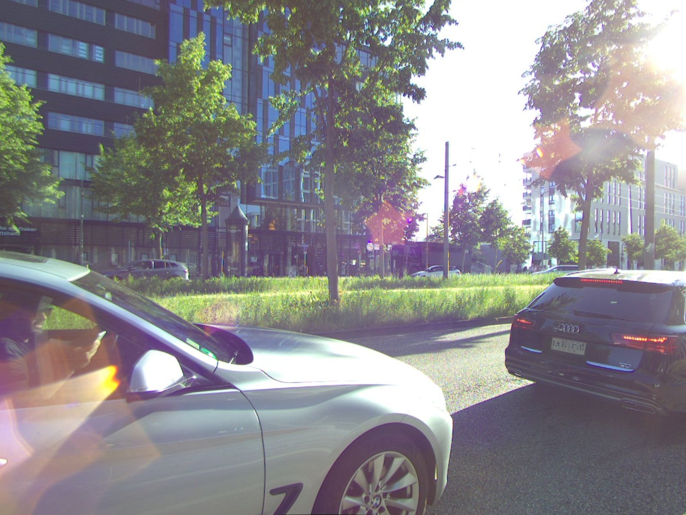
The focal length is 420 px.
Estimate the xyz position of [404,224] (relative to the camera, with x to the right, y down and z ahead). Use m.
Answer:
(5.33, -2.82, 37.26)

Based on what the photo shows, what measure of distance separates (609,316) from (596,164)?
39.5ft

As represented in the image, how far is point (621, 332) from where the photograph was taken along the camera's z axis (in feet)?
12.9

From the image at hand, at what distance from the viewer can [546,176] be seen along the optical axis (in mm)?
13790

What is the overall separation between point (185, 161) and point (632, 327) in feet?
65.4

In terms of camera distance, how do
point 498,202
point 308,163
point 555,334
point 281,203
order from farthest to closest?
point 281,203
point 498,202
point 308,163
point 555,334

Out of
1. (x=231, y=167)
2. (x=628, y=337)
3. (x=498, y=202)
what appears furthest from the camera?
(x=498, y=202)

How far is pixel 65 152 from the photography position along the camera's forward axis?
36980mm

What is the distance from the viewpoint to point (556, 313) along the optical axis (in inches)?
174

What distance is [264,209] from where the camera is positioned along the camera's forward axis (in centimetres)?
5673

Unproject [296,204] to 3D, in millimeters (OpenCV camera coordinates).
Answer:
(-5661, -6219, 50787)

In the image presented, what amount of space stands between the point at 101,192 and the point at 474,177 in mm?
33878

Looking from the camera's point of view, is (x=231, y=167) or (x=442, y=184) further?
(x=442, y=184)

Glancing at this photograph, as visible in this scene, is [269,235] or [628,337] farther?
[269,235]

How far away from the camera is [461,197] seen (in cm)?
4485

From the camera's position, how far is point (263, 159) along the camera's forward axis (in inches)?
348

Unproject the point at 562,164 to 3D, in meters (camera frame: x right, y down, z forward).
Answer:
(6.86, -2.80, 13.56)

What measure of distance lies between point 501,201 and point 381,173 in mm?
9898

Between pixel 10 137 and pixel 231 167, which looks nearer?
pixel 231 167

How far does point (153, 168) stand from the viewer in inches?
682

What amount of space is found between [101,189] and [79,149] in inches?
605

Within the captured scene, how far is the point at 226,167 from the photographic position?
1875cm

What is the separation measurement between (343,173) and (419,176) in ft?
14.6
